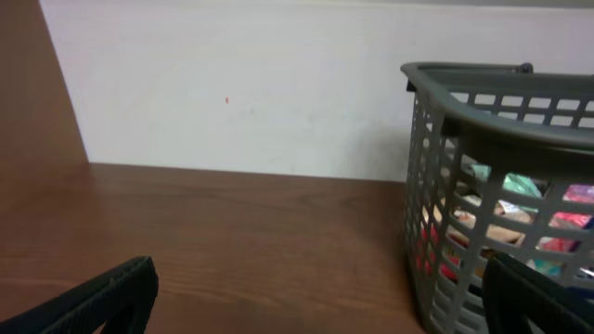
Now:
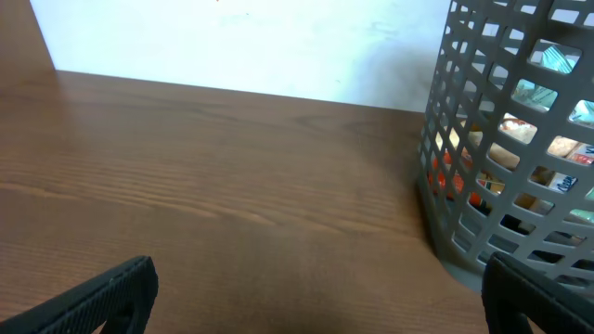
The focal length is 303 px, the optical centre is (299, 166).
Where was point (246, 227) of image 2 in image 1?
[258, 311]
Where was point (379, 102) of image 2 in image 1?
[371, 175]
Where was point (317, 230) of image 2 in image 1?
[319, 310]
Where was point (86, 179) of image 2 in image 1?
hidden
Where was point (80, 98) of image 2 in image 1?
[111, 190]
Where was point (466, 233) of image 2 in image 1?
[439, 313]
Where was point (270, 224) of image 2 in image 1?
[278, 306]
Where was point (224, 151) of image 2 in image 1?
[236, 236]
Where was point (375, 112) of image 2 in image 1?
[368, 185]
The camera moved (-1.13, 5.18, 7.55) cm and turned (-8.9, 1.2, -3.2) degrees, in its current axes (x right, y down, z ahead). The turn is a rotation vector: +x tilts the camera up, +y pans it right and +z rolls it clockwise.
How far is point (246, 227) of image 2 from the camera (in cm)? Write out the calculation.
Match in image 1: (258, 311)
Lens distortion: small
With the camera's turn undone = (258, 311) rotated by (8.9, -1.2, 3.2) degrees = (248, 255)
Disparity in y = 255 - 227 = 28 px
Pixels from centre = 255 - 166 = 89 px
Depth = (focal length * move down - pixels from centre * move ahead) / disparity = (303 * 5.18 - 89 * 7.55) / 28 = (1569.54 - 671.95) / 28 = 897.59 / 28 = 32.1 cm
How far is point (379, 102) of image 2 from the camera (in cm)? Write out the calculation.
Match in image 1: (371, 175)
Lens distortion: small
With the camera's turn undone = (371, 175) rotated by (8.9, -1.2, 3.2) degrees = (365, 132)
Disparity in y = 132 - 102 = 30 px
Pixels from centre = 132 - 166 = -34 px
Depth = (focal length * move down - pixels from centre * move ahead) / disparity = (303 * 5.18 - (-34) * 7.55) / 30 = (1569.54 - (-256.7)) / 30 = 1826.24 / 30 = 60.9 cm
